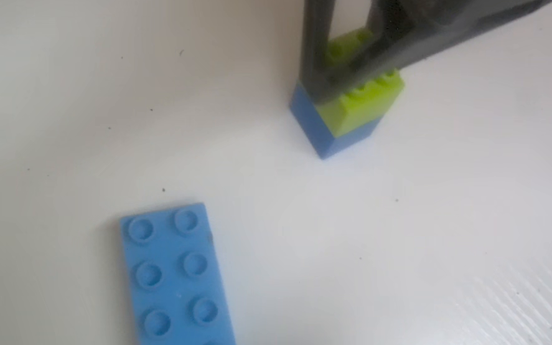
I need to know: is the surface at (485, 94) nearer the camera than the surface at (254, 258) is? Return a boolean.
false

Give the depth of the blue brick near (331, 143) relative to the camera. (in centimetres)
19.2

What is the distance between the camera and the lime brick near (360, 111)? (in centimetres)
18.4

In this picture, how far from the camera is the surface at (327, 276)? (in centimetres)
17.7

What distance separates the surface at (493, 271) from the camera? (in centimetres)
19.3

